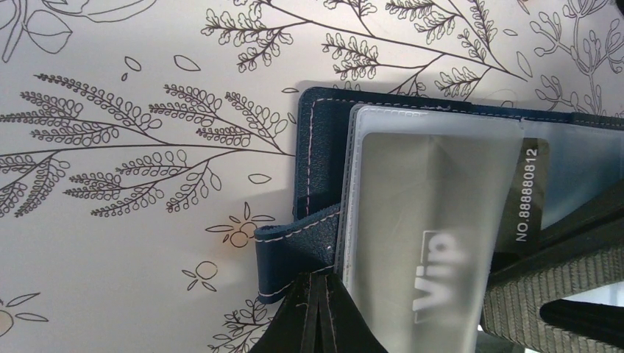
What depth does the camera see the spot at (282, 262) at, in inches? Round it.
4 in
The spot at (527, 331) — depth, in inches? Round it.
3 in
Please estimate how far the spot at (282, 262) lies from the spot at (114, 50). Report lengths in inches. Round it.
3 in
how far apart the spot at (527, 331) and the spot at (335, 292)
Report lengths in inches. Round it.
2 in
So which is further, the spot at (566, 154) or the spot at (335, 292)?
the spot at (566, 154)
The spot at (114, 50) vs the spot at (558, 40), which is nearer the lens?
the spot at (114, 50)
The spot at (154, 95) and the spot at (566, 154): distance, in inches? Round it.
5 in
